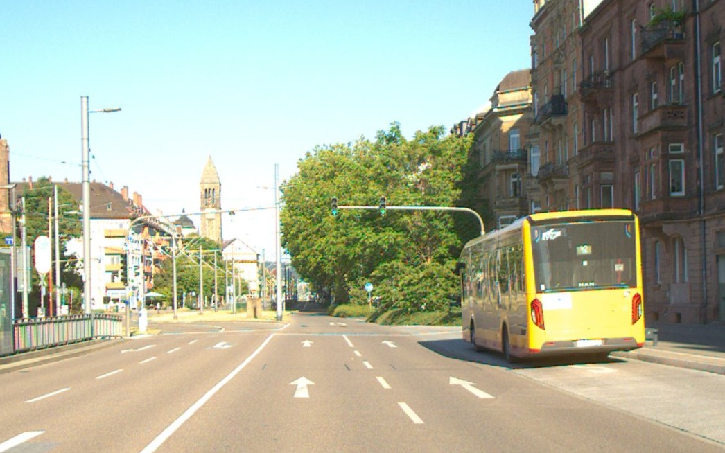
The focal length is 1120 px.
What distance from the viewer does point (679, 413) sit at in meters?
14.7

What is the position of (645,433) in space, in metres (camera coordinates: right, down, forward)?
(3.20, 2.24, 12.63)

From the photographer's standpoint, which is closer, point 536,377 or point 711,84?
point 536,377

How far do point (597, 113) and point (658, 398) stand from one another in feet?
150

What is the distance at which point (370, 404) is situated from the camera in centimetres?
1639

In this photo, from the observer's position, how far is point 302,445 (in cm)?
1154

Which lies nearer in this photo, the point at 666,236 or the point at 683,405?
the point at 683,405

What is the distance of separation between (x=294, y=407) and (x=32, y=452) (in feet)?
16.4

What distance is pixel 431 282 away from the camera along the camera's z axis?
2453 inches

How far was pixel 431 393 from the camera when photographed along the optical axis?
18.3 metres

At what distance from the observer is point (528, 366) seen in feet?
83.1

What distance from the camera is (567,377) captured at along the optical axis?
21443 mm

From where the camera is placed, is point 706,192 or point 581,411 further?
point 706,192

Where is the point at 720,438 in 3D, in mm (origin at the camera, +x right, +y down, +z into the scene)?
(3893, 2197, 12159)

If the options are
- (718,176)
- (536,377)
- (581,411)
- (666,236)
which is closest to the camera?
(581,411)

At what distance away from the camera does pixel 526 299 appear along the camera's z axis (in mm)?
24302

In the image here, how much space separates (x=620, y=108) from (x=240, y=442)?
48.1m

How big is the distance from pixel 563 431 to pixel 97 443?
5.30 metres

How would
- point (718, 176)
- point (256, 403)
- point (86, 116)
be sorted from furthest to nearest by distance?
point (718, 176)
point (86, 116)
point (256, 403)

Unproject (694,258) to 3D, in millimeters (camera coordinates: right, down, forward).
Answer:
(13631, 1270, 46373)

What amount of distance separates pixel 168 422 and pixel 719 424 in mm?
6713

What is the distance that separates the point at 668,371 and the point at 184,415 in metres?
10.4

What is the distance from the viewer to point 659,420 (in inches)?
551
